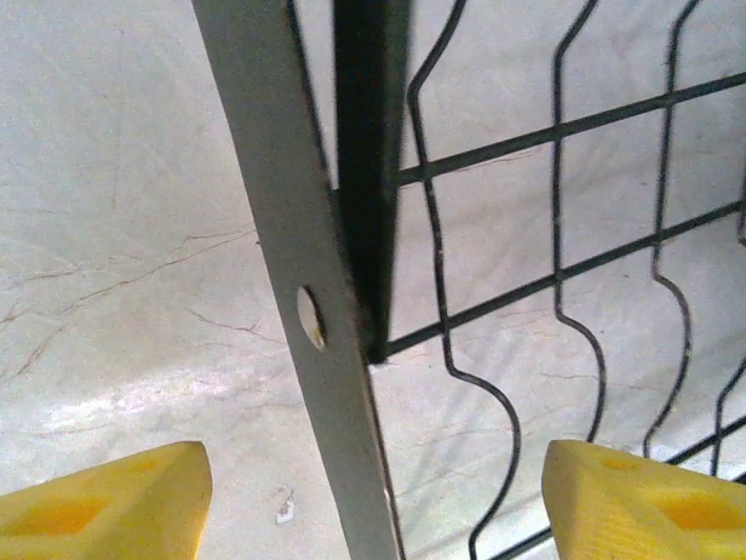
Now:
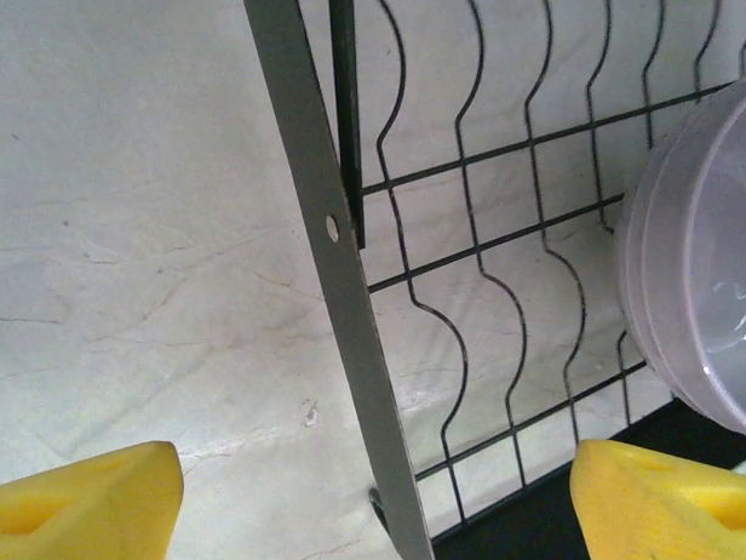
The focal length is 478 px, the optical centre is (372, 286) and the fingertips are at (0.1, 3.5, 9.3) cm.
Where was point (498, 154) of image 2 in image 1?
[614, 119]
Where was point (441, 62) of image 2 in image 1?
out of view
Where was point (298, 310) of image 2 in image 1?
[266, 368]
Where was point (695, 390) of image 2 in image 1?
out of view
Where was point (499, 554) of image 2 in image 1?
out of view
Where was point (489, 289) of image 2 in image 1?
[557, 324]
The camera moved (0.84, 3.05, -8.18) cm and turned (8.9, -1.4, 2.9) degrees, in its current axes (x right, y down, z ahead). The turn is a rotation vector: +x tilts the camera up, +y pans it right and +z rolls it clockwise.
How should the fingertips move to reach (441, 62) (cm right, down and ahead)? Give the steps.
Match in image 1: out of view, so can't triangulate
Estimated depth ≈ 20.6 cm
Right of the camera = (x − centre x) × depth / focal length = (441 − 372) × 20.6 / 478 = 3.0 cm
Down from the camera = (y − centre y) × depth / focal length = (62 − 286) × 20.6 / 478 = -9.7 cm
Offset = (right, down, depth) − fingertips = (3.0, -9.7, 20.6) − (0.1, 3.5, 9.3) = (2.9, -13.2, 11.3) cm
Is that point where the fingertips would close? no
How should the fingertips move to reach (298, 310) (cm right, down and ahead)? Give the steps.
Match in image 1: (266, 368)
Lens distortion: small
Corrected for the turn = (266, 368) rotated by (-8.9, 1.4, -2.9) degrees = (280, 452)
Disparity in y = 452 − 310 = 142 px
Pixels from centre = 452 − 286 = 166 px
Depth = (focal length × move down − pixels from centre × move ahead) / disparity = (478 × 3.05 − 166 × (-8.18)) / 142 = (1457.9 − (-1357.88)) / 142 = 2815.78 / 142 = 19.8 cm
Right of the camera = (x − centre x) × depth / focal length = (298 − 372) × 19.8 / 478 = -3.1 cm
Down from the camera = (y − centre y) × depth / focal length = (310 − 286) × 19.8 / 478 = 1.0 cm
Offset = (right, down, depth) − fingertips = (-3.1, 1.0, 19.8) − (0.1, 3.5, 9.3) = (-3.2, -2.5, 10.5) cm
Is that point where the fingertips would close? no
